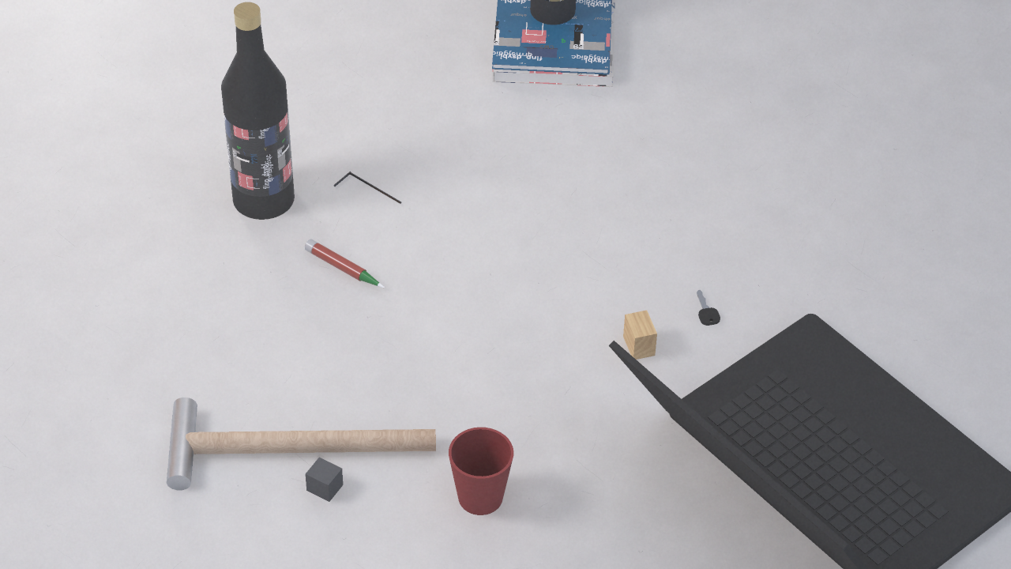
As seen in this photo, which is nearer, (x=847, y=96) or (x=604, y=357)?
(x=604, y=357)

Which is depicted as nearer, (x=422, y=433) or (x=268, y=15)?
(x=422, y=433)

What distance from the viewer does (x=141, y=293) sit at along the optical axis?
270.2cm

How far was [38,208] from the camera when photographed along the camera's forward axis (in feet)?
9.168

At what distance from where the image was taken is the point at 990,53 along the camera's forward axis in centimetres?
301.3

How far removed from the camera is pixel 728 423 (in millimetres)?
2566

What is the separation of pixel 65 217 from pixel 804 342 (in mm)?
905

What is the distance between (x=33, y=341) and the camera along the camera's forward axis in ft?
8.694

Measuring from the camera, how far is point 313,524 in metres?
2.479

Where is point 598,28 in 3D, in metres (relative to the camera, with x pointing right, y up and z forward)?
(0.121, 0.335, 2.993)

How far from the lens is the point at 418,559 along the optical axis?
2450mm

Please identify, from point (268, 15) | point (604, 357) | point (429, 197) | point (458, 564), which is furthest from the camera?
point (268, 15)

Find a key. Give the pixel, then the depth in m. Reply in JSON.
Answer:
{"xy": [707, 312], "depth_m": 2.691}

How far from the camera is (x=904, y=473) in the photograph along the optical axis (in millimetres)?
2523

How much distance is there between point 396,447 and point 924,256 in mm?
701

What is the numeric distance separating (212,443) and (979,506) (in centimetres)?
84.3

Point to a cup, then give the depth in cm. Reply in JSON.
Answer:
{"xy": [480, 469], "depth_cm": 250.9}

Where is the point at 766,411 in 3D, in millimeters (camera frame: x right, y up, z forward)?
(295, -143, 2580)

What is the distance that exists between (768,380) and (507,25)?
0.661 meters
